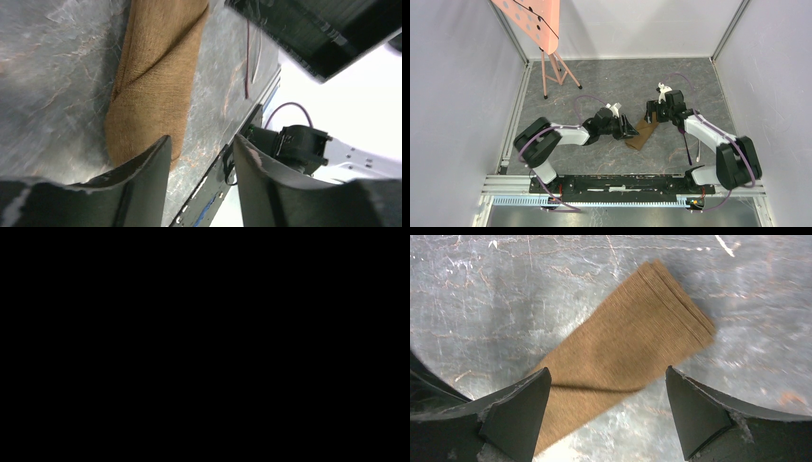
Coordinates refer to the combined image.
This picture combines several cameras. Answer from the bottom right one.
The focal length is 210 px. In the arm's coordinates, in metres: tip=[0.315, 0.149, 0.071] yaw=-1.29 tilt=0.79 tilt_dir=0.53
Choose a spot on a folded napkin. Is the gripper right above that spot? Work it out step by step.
Folded napkin: pixel (632, 329)
Going straight down, the gripper lands at: (622, 358)
Error right in the picture ≈ 0.011 m
Error up in the picture ≈ 0.029 m
Picture right, in the arm's axes = (cos(yaw), sin(yaw)) = (cos(-1.29), sin(-1.29)) = (0.277, -0.961)
Picture up, in the arm's axes = (-sin(yaw), cos(yaw)) = (0.961, 0.277)
Move = error right * picture right + error up * picture up = 0.011 * (0.277, -0.961) + 0.029 * (0.961, 0.277) = (0.031, -0.003) m
Target = tip + move = (0.315, 0.149) + (0.031, -0.003) = (0.346, 0.146) m
Length of the move = sqrt(0.031^2 + (-0.003)^2) = 0.031 m
Lined up (within 0.02 m)? 0.031 >= 0.02, so no
